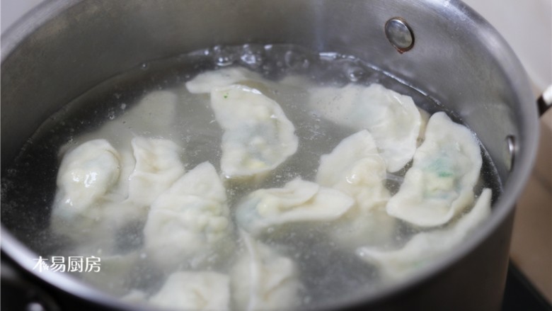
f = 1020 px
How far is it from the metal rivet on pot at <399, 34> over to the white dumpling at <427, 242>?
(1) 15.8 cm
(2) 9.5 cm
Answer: 1
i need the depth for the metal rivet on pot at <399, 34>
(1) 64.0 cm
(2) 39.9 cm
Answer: 1
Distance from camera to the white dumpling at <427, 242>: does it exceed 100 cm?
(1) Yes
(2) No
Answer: 2
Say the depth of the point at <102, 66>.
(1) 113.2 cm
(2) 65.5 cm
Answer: 2
